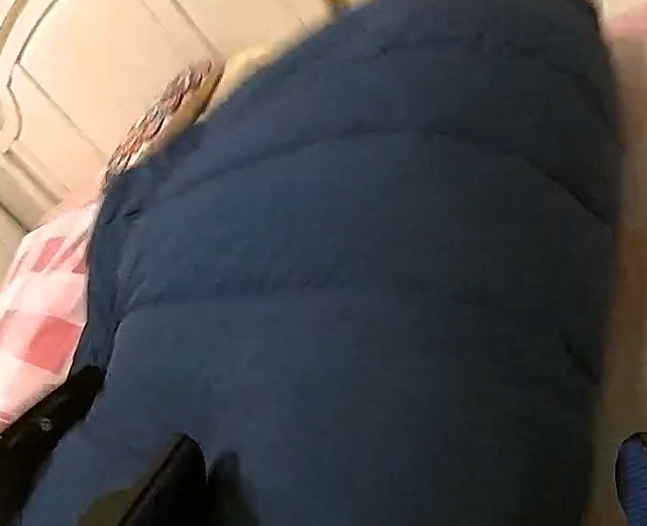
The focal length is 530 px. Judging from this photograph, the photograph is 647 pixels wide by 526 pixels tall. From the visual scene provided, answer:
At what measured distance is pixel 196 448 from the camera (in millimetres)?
107

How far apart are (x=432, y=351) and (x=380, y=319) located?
0.046ft

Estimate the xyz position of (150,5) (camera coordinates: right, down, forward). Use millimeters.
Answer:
(-450, -637, 1162)

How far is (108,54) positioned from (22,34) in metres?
0.334

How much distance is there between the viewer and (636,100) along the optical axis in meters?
0.241

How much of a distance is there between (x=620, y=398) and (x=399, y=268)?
0.288 feet

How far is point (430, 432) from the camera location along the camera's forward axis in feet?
0.314

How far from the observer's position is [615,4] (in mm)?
614

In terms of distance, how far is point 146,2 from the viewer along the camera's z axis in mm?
1156

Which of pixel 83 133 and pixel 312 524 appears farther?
pixel 83 133

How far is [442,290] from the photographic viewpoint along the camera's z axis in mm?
116

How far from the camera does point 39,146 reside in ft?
5.468

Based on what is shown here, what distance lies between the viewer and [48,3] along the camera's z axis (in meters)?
1.195

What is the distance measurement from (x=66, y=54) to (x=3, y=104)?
0.422 meters

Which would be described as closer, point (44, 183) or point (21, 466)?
point (21, 466)

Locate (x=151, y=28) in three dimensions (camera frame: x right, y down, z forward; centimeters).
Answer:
(-45.7, -59.5, 121.5)

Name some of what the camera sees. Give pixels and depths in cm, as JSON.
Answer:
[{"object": "jacket", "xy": [357, 332], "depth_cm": 11.5}, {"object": "headboard", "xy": [107, 14], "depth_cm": 120.1}]
